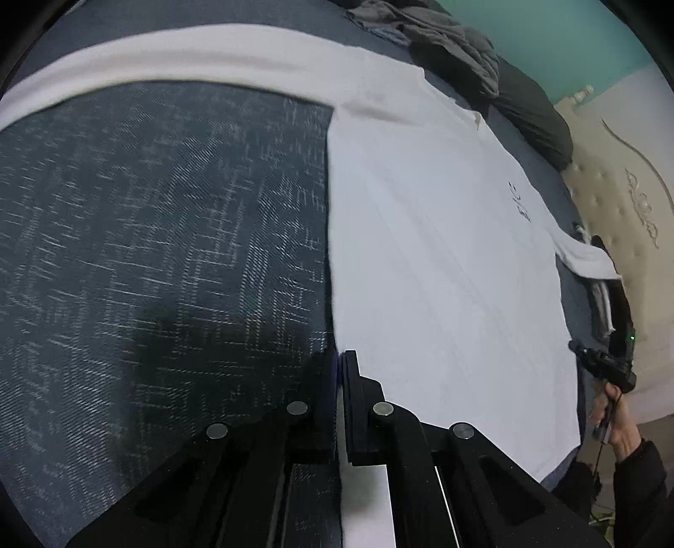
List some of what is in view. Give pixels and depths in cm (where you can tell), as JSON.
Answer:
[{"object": "cream padded headboard", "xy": [632, 202]}, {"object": "dark pillow", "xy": [530, 113]}, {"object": "white long-sleeved shirt", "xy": [442, 252], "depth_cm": 19.2}, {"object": "dark blue-grey bedspread", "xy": [147, 252], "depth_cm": 9.6}]

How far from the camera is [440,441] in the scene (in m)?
0.06

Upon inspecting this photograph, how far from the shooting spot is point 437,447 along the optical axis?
62mm

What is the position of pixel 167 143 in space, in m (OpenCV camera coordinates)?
(-0.099, -0.084, 0.110)

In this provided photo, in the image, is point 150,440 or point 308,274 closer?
point 150,440

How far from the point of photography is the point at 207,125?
125 millimetres

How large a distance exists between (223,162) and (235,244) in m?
0.05

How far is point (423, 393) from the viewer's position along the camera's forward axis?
145 millimetres

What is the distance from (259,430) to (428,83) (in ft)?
1.81

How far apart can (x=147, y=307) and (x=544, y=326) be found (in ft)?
1.45

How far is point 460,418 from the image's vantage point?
154 millimetres

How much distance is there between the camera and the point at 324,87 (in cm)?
18.0

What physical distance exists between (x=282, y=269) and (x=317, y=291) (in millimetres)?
21

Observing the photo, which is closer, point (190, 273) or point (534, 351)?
point (190, 273)

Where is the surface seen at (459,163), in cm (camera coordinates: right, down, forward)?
(14.6, -14.8, 26.1)

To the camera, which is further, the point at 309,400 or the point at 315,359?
the point at 315,359

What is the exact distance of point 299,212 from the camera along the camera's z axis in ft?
0.47

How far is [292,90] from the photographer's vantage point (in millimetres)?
163
